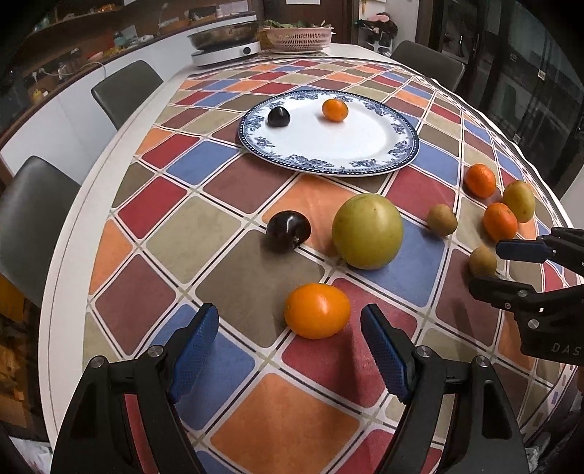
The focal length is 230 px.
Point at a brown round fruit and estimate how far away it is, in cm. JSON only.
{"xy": [482, 261], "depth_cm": 12.4}
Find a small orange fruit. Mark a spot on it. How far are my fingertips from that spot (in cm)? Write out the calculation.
Where the fingertips would meet: pixel (289, 306), depth ≈ 13.1 cm
Small orange fruit: pixel (316, 310), depth ≈ 11.3 cm
Ahead = object depth − fingertip depth = 11.3 − 13.1 = -1.8 cm
Right of the fingertips ≈ 1.4 cm
Down from the fingertips ≈ -0.2 cm
Straight-line distance = √(ahead² + right² + down²) = √((-1.8)² + 1.4² + (-0.2)²) = 2.3 cm
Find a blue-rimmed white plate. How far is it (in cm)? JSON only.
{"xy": [365, 166], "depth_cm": 19.1}
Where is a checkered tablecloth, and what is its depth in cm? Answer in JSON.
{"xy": [255, 401], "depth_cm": 11.1}
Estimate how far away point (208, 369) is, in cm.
12.1
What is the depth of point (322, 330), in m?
0.114
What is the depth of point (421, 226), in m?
0.168
